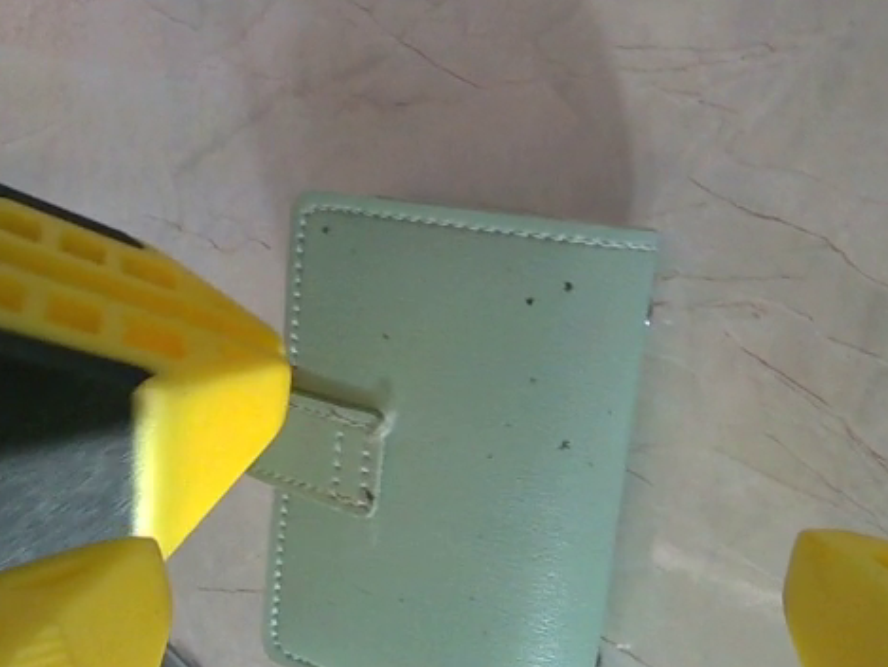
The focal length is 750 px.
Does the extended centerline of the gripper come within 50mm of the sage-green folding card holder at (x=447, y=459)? Yes
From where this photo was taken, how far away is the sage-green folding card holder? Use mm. 143
